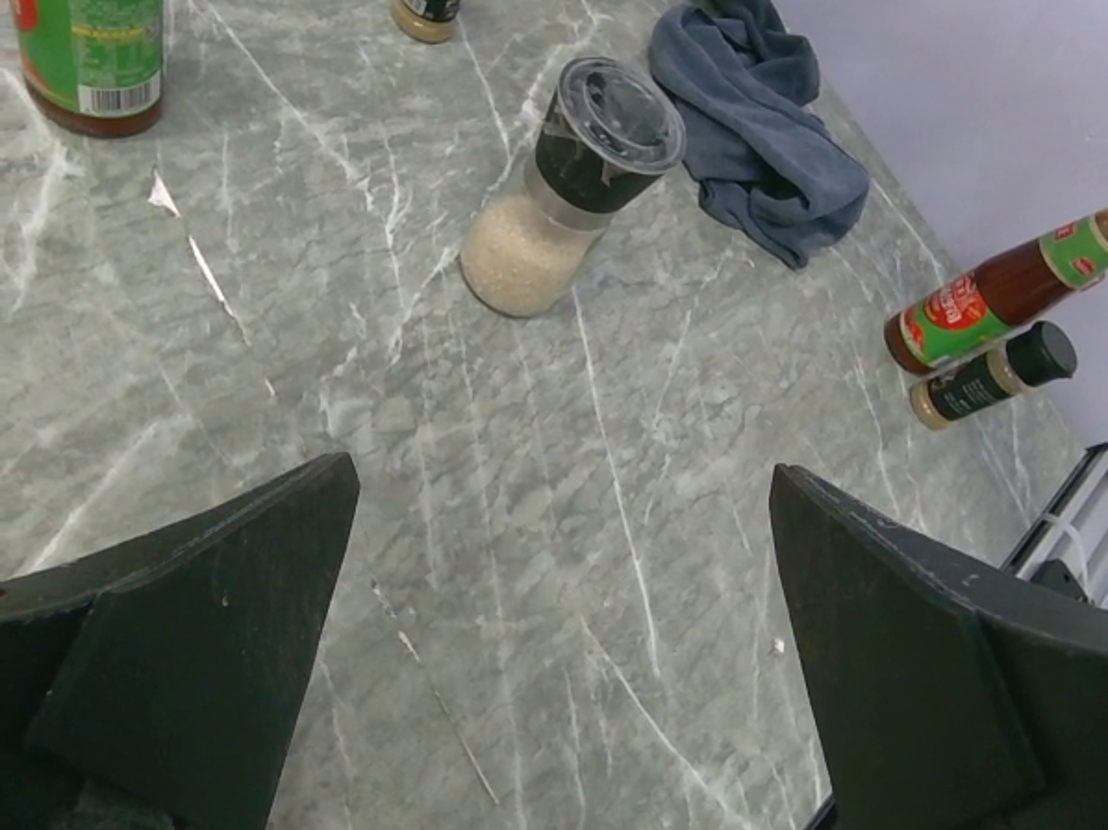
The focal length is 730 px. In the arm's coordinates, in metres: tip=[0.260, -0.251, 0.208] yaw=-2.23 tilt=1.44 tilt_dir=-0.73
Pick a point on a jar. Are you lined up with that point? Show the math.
Jar: pixel (612, 134)
Spot straight below the gripper: (354, 642)
Error right in the image: about 0.042 m
Error up in the image: about 0.181 m
Image right, in the arm's axes = (cos(yaw), sin(yaw)) = (cos(-2.23), sin(-2.23)) = (-0.612, -0.790)
Image up, in the arm's axes = (-sin(yaw), cos(yaw)) = (0.790, -0.612)
Move = error right * image right + error up * image up = 0.042 * (-0.612, -0.790) + 0.181 * (0.790, -0.612) = (0.117, -0.144) m
Goal = tip + move = (0.260, -0.251) + (0.117, -0.144) = (0.377, -0.395) m
Distance to move = sqrt(0.117^2 + (-0.144)^2) = 0.186 m
Lined up (within 0.02 m)? 0.186 >= 0.02, so no
